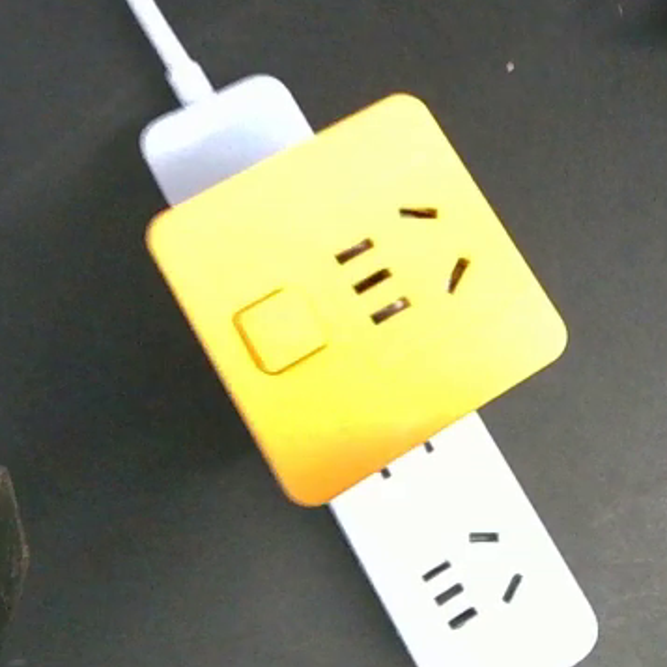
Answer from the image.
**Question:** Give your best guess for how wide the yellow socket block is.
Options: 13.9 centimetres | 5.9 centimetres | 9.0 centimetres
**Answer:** 5.9 centimetres

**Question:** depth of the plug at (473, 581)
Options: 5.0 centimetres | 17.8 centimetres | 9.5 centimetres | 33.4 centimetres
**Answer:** 17.8 centimetres

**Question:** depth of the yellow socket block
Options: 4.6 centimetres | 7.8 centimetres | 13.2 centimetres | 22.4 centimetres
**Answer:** 13.2 centimetres

